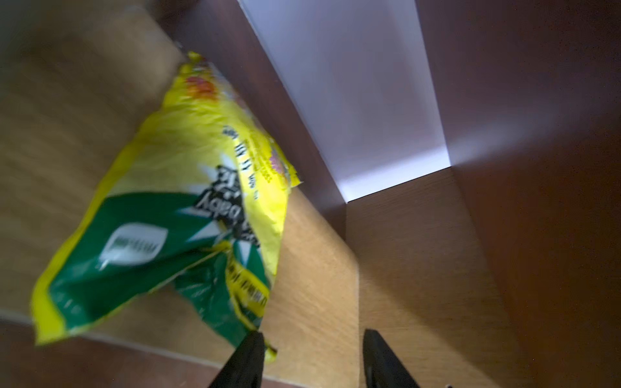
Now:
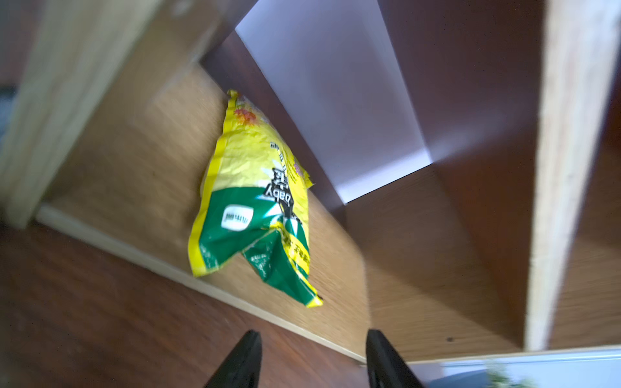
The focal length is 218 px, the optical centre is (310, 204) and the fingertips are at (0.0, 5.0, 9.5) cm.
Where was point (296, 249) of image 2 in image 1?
[244, 284]
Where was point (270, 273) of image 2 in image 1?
[209, 311]
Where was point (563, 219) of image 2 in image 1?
out of view
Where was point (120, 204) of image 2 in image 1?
out of view
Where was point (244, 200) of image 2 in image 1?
[155, 216]
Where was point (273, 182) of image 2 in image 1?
[214, 188]
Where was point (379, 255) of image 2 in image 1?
[377, 269]
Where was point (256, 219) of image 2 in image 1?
[175, 244]
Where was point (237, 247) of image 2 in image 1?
[139, 287]
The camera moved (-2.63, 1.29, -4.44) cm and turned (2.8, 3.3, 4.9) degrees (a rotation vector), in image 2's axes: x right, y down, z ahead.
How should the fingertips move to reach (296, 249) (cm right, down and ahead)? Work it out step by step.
Match in image 1: (244, 284)
Lens distortion: small
Without the rotation = (244, 284) rotated by (-2.8, -3.3, -4.9) degrees = (236, 304)
Shift in x = 236 − 296 = -60 px
Pixels from centre = 236 − 310 = -74 px
Depth = (focal length × move right − pixels from centre × move ahead) / shift = (218 × (-2.63) − (-74) × (-4.44)) / (-60) = (-573.34 − 328.56) / (-60) = -901.9 / (-60) = 15.0 cm
Right of the camera ≈ -0.9 cm
Down from the camera ≈ 2.9 cm
From the fingertips = (right, down, depth) − fingertips = (-0.9, 2.9, 15.0) − (0.0, 5.0, 9.5) = (-0.9, -2.1, 5.5) cm
Is that point where the fingertips would close? no
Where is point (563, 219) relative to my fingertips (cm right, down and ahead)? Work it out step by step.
Match in image 1: out of view, so can't triangulate
Estimated depth ≈ 11.0 cm
Right of the camera = (x − centre x) × depth / focal length = (563 − 310) × 11.0 / 218 = 12.8 cm
Down from the camera = (y − centre y) × depth / focal length = (219 − 204) × 11.0 / 218 = 0.8 cm
From the fingertips = (right, down, depth) − fingertips = (12.8, 0.8, 11.0) − (0.0, 5.0, 9.5) = (12.8, -4.2, 1.5) cm
Is that point where the fingertips would close? no
